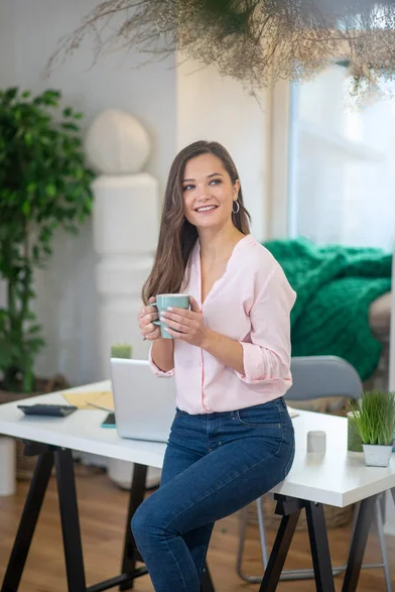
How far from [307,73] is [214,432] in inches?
37.8

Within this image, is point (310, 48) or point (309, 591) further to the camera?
point (309, 591)

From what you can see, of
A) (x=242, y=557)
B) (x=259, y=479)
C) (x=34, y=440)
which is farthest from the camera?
(x=242, y=557)

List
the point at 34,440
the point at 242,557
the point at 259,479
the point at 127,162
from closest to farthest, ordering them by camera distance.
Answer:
the point at 259,479 < the point at 34,440 < the point at 242,557 < the point at 127,162

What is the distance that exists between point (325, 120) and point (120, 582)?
2.49 meters

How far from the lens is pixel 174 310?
2129 millimetres

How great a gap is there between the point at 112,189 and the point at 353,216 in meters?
1.19

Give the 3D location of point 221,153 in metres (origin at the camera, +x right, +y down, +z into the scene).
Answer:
(0.06, -0.37, 2.40)

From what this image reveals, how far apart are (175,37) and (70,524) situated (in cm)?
147

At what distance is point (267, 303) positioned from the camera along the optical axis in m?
2.23

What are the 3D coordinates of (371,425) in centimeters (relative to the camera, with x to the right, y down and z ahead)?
(45, 33, 236)

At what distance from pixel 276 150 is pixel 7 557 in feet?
7.75

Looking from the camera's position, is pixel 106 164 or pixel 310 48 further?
pixel 106 164

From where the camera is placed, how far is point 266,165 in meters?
4.67

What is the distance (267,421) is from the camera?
2236 mm

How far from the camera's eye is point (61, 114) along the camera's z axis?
4715 mm

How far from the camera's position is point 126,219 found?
14.2 feet

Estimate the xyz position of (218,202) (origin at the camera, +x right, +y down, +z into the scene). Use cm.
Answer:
(5, -24, 236)

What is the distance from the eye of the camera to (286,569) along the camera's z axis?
341 cm

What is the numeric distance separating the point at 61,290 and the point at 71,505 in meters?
2.23

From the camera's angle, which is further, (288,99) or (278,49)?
(288,99)

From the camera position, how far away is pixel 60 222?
450 cm

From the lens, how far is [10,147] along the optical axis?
4352 mm
